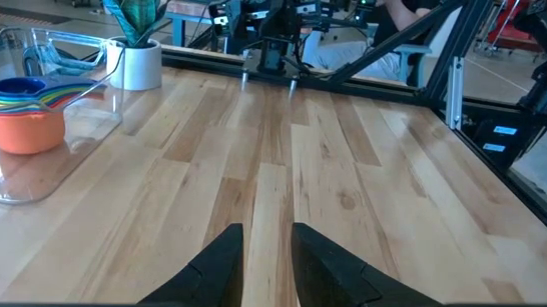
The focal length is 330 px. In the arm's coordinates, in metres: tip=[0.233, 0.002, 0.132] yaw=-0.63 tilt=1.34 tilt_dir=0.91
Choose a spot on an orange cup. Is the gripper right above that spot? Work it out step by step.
Orange cup: at (26, 134)
Spot straight below the gripper: below the picture
Gap right in the picture ~ -0.243 m
Gap up in the picture ~ 0.252 m
Picture right, in the arm's axes = (cos(yaw), sin(yaw)) = (cos(-0.63), sin(-0.63)) = (0.808, -0.589)
Picture up, in the arm's axes = (-sin(yaw), cos(yaw)) = (0.589, 0.808)
Move = gap right * picture right + gap up * picture up = -0.243 * (0.808, -0.589) + 0.252 * (0.589, 0.808) = (-0.048, 0.347) m
New position = tip + move = (0.233, 0.002) + (-0.048, 0.347) = (0.185, 0.349) m
Distance to move = sqrt((-0.048)**2 + 0.347**2) = 0.350 m
Lined up (within 0.02 m)? 0.350 >= 0.02, so no
